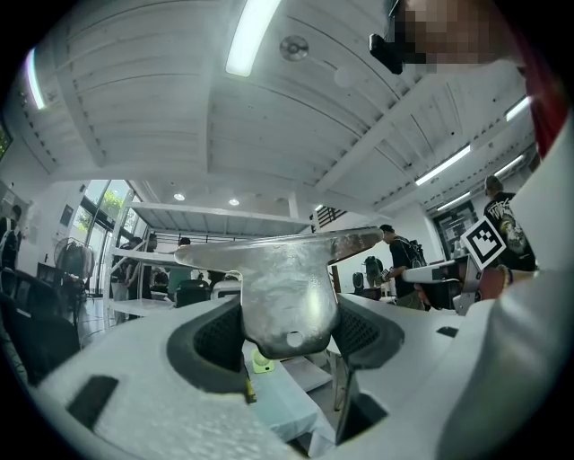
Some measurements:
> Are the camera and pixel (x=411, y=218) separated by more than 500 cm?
no
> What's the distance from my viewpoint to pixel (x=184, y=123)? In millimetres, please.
1106 mm
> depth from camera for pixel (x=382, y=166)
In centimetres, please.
204.3 cm
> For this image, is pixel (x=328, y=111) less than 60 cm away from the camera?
no
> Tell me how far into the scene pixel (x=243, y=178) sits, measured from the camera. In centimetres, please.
197.0 cm
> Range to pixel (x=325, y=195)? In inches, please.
103.7 in
